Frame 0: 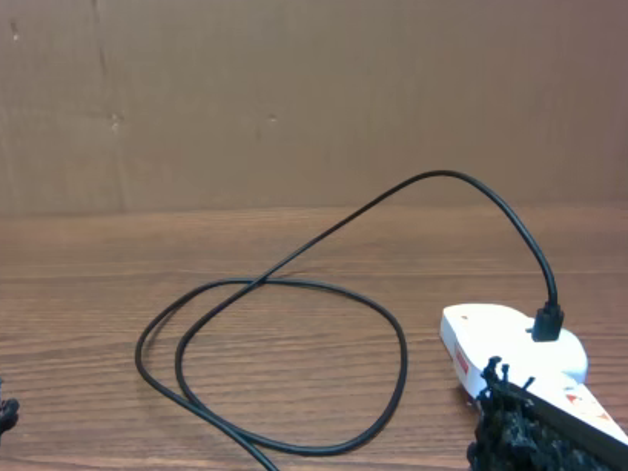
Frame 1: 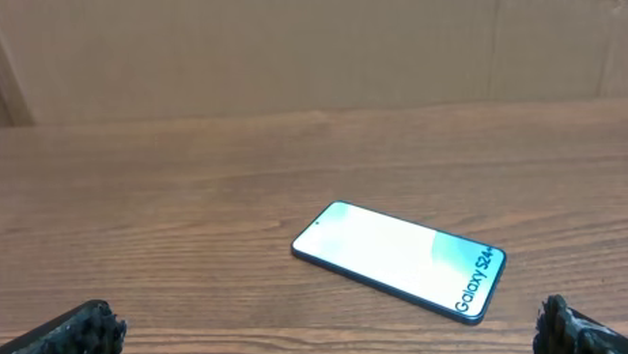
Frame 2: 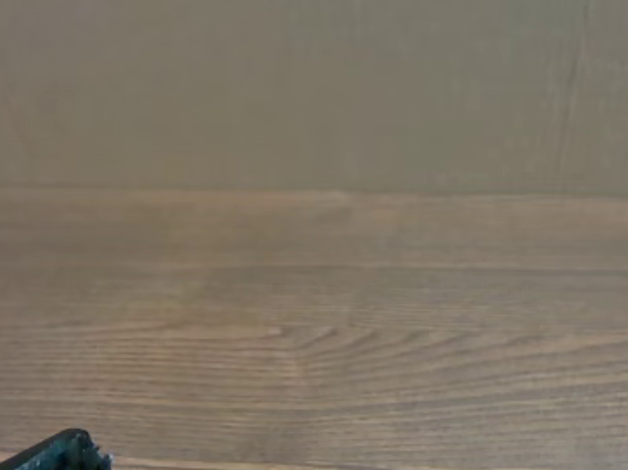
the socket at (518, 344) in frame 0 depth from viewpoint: 0.316 meters
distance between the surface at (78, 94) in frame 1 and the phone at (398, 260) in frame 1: 0.550 meters
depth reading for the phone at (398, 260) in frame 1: 0.338 meters
